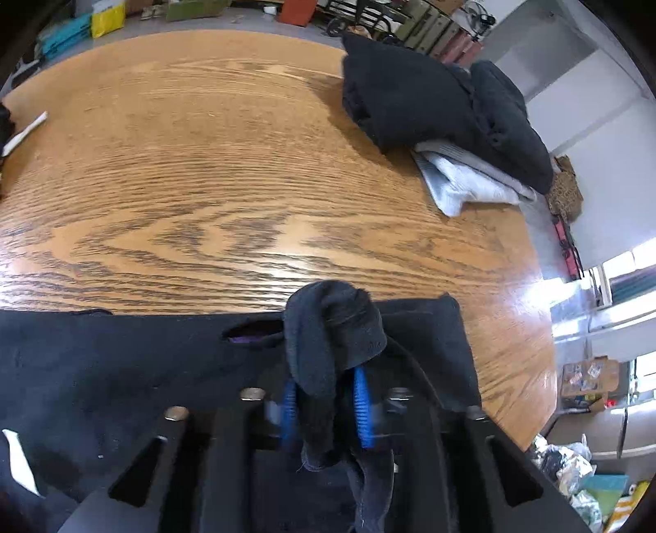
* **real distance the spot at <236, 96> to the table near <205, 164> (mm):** 103
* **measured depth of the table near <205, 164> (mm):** 165
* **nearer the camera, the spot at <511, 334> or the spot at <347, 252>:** spot at <347, 252>
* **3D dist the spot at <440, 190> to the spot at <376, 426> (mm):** 221
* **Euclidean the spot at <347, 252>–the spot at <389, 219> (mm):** 60
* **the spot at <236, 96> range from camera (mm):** 196
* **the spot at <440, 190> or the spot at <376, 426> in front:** spot at <376, 426>
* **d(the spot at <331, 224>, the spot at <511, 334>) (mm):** 265
